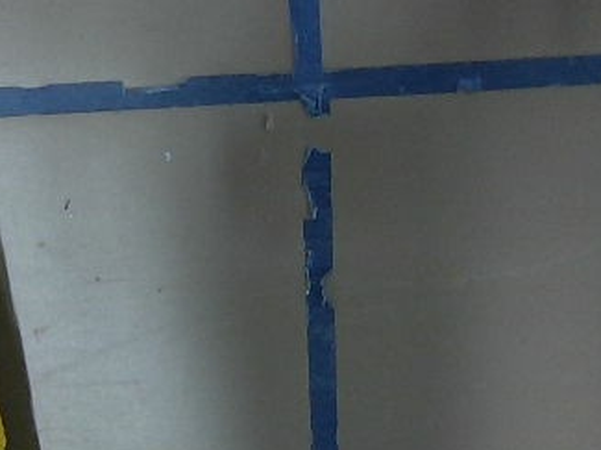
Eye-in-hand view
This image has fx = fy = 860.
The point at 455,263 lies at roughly 0.305 m from the camera.
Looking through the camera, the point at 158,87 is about 0.281 m away.
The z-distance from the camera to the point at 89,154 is 0.285 m.
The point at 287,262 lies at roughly 0.301 m from the camera.
